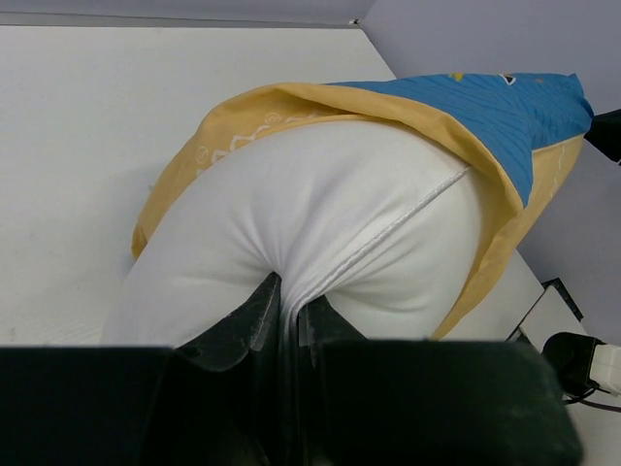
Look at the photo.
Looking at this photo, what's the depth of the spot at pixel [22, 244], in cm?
36.3 centimeters

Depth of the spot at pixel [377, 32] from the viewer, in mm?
890 millimeters

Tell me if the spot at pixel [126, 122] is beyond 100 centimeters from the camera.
No

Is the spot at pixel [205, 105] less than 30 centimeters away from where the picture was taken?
No

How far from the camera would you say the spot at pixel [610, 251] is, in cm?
71.1 centimeters

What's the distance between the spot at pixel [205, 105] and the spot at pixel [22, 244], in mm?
298 millimeters

